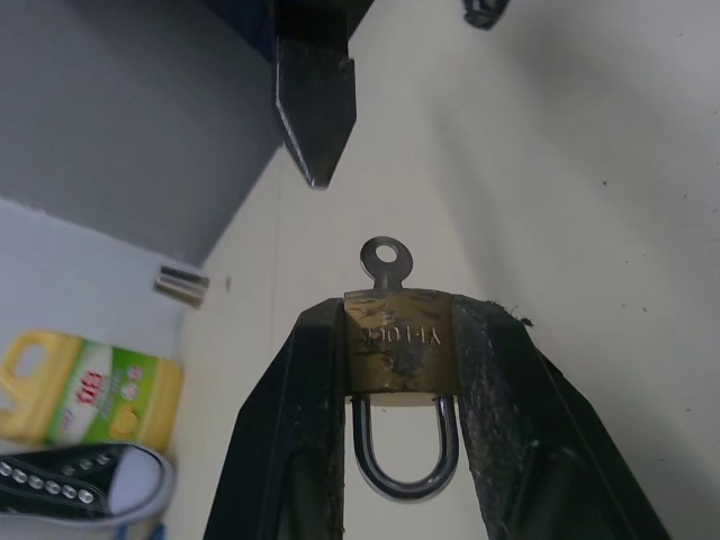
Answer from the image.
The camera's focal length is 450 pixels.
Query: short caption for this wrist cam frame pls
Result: Gripper holding a padlock with its key inserted
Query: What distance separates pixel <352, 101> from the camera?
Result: Approx. 134mm
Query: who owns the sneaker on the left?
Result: can't tell from the photo
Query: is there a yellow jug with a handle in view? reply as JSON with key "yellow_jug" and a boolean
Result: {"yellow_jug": true}
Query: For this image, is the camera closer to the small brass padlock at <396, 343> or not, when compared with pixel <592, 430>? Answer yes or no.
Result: No
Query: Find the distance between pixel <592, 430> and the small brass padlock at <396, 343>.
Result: Approx. 37mm
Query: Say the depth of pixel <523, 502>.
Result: Approx. 63mm
